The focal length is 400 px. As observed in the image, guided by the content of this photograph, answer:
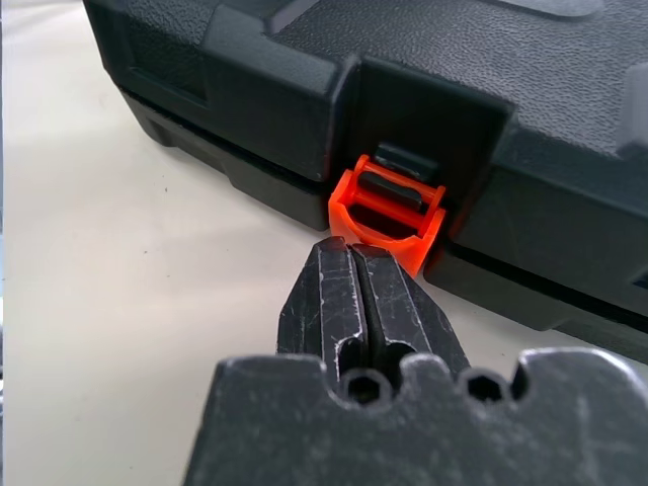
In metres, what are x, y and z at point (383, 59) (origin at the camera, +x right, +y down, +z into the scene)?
(0.014, -0.041, 0.089)

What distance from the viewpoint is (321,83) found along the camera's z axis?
3.48 inches

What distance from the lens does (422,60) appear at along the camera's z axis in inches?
3.51

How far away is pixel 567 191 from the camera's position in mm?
78

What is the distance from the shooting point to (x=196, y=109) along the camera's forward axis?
0.380ft

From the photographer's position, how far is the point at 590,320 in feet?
0.330

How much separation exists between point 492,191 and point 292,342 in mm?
54

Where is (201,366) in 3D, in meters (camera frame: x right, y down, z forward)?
(-0.034, 0.036, 0.115)

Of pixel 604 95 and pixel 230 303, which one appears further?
pixel 230 303

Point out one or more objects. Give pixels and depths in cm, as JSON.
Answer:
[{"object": "latch", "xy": [390, 208], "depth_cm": 10.4}]

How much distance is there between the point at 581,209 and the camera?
79 millimetres

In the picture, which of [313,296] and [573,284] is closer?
[313,296]

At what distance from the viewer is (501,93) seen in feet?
0.275

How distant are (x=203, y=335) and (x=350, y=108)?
7.8 cm

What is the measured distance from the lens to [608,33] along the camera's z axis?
0.322 ft

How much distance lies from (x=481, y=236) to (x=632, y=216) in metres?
0.030

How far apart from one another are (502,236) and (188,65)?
9.1 cm

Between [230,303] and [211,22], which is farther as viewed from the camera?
[230,303]
